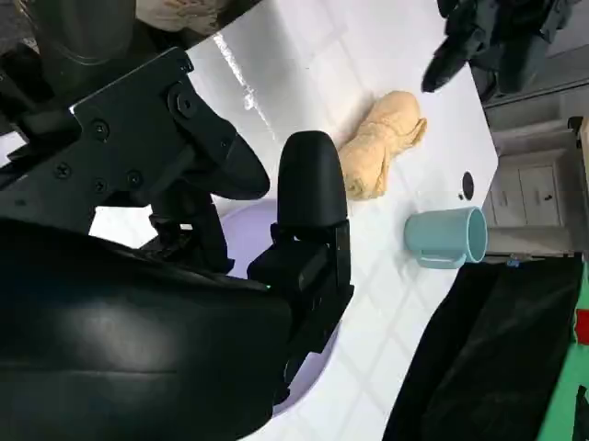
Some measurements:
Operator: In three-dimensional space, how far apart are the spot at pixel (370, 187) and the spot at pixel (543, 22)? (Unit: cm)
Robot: 20.6 cm
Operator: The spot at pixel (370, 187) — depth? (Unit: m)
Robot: 0.402 m
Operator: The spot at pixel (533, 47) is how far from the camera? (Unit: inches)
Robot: 9.8 in
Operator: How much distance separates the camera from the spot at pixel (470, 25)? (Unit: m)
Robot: 0.242 m
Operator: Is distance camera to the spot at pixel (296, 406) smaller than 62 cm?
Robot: yes
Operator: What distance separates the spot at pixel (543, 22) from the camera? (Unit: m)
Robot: 0.239 m
